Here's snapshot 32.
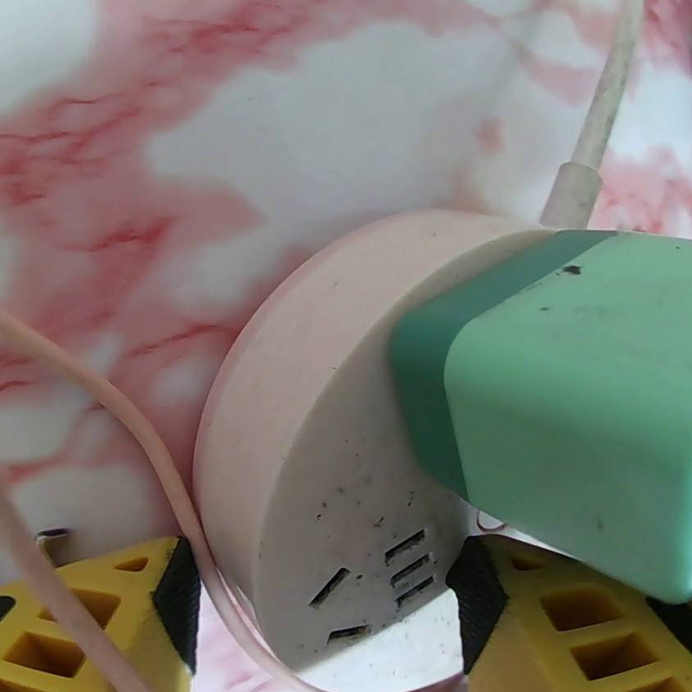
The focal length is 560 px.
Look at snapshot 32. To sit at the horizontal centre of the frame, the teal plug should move left.
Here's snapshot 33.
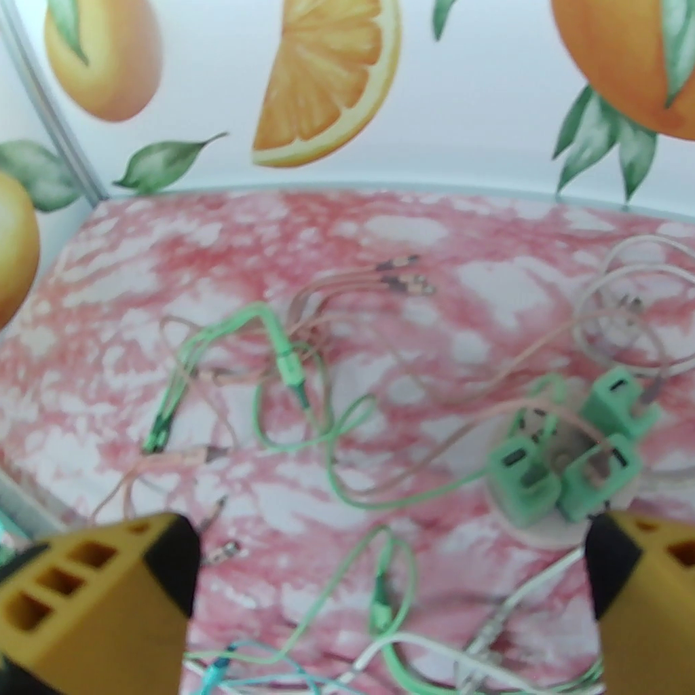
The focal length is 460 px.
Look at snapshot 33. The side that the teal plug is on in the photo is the right.
